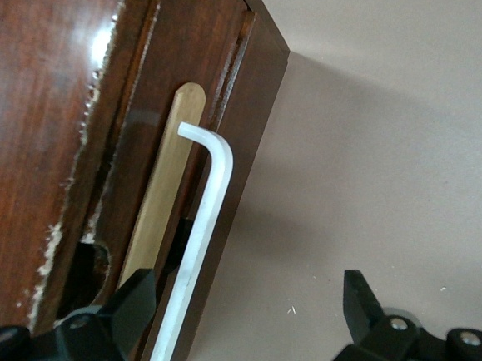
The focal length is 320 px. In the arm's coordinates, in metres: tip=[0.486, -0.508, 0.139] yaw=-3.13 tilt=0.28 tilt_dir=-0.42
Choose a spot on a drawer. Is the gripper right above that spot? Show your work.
Drawer: pixel (181, 45)
Spot straight below the gripper: (297, 233)
Offset right in the picture ≈ -0.024 m
Offset up in the picture ≈ 0.119 m
Picture right, in the arm's axes = (cos(yaw), sin(yaw)) = (cos(-3.13), sin(-3.13)) = (-1.000, -0.012)
Picture up, in the arm's axes = (-sin(yaw), cos(yaw)) = (0.012, -1.000)
Move = offset right · picture right + offset up · picture up = -0.024 · (-1.000, -0.012) + 0.119 · (0.012, -1.000) = (0.025, -0.119) m
Goal = tip + move = (0.486, -0.508) + (0.025, -0.119) = (0.511, -0.627) m
Length of the move = √(0.025² + (-0.119)²) = 0.122 m
Lined up (within 0.02 m)? 0.122 ≥ 0.02, so no
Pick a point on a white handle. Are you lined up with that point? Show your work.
White handle: pixel (201, 237)
Spot straight below the gripper: (297, 233)
Offset right in the picture ≈ -0.024 m
Offset up in the picture ≈ 0.025 m
Picture right, in the arm's axes = (cos(yaw), sin(yaw)) = (cos(-3.13), sin(-3.13)) = (-1.000, -0.012)
Picture up, in the arm's axes = (-sin(yaw), cos(yaw)) = (0.012, -1.000)
Move = offset right · picture right + offset up · picture up = -0.024 · (-1.000, -0.012) + 0.025 · (0.012, -1.000) = (0.024, -0.025) m
Goal = tip + move = (0.486, -0.508) + (0.024, -0.025) = (0.510, -0.533) m
Length of the move = √(0.024² + (-0.025)²) = 0.035 m
Lined up (within 0.02 m)? 0.035 ≥ 0.02, so no
